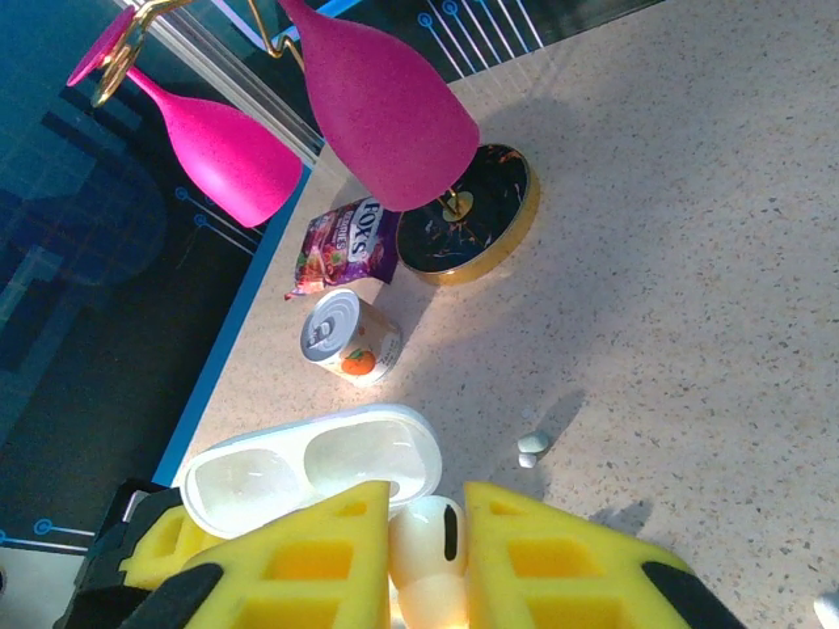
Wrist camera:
Forward gap along the approach axis between gripper tips and the loose earbud located at x=531, y=448?
a) 115.5 centimetres
b) 20.8 centimetres
c) 65.2 centimetres
d) 36.8 centimetres
b) 20.8 centimetres
Horizontally speaking, is the loose earbud located at x=531, y=448 right of the tool tip?
a) No
b) Yes
b) Yes
